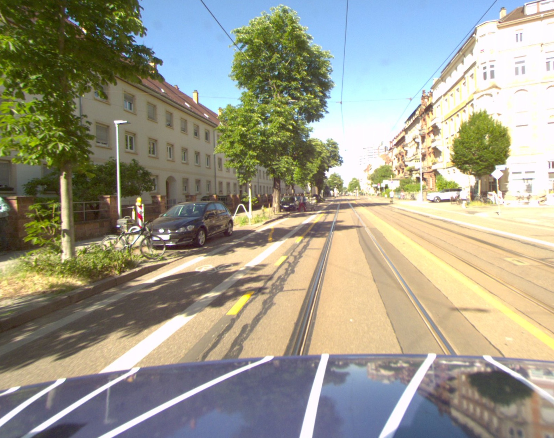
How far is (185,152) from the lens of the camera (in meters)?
33.1

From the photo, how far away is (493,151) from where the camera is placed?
26.3 meters

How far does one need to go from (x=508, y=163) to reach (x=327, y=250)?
3270cm

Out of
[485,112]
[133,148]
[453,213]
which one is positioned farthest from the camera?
[485,112]

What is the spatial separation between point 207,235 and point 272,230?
4.75 meters

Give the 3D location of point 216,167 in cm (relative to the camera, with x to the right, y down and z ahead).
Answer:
(-700, -641, 3984)

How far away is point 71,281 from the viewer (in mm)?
6474

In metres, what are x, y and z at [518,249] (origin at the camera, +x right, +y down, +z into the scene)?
(6.66, 0.87, 7.84)

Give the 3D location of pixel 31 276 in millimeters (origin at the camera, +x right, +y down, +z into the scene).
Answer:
(-4221, 969, 6426)

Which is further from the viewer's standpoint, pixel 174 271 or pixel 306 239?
pixel 306 239

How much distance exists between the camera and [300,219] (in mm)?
20302

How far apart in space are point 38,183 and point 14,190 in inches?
65.4

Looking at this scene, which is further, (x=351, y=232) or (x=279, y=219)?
(x=279, y=219)

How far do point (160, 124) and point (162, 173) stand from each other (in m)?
4.10

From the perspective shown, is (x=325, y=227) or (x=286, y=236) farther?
(x=325, y=227)

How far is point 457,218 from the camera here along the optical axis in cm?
1711

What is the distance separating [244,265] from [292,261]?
3.87ft

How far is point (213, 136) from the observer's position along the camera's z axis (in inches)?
1543

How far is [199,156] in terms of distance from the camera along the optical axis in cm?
3595

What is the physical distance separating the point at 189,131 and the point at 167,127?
4.20 m

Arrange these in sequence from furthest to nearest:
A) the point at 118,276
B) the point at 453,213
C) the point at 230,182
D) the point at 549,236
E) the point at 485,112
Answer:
the point at 230,182 → the point at 485,112 → the point at 453,213 → the point at 549,236 → the point at 118,276

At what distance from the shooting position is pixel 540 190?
2939cm

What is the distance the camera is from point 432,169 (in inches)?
1981
